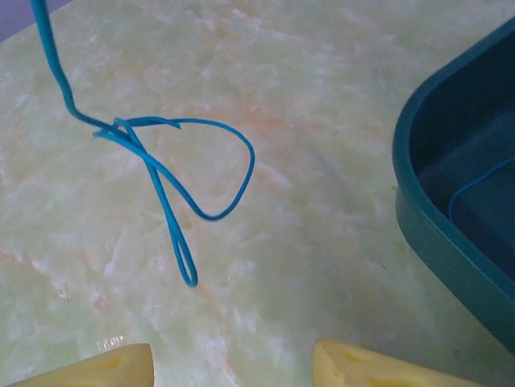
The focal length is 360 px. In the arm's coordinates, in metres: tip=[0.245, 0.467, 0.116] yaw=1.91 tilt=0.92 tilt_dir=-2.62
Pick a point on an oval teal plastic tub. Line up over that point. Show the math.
Oval teal plastic tub: at (455, 128)
Spot straight below the gripper: (277, 376)
Offset right in the image ≈ 0.105 m
Offset up in the image ≈ 0.115 m
Image right, in the arm's axes = (cos(yaw), sin(yaw)) = (cos(1.91), sin(1.91)) = (-0.333, 0.943)
Image up, in the arm's axes = (-sin(yaw), cos(yaw)) = (-0.943, -0.333)
Move = offset right * image right + offset up * image up = 0.105 * (-0.333, 0.943) + 0.115 * (-0.943, -0.333) = (-0.143, 0.061) m
Target = tip + move = (0.245, 0.467) + (-0.143, 0.061) = (0.102, 0.528) m
Distance to move = sqrt((-0.143)^2 + 0.061^2) = 0.155 m
Already lined up (within 0.02 m)? 0.155 >= 0.02, so no
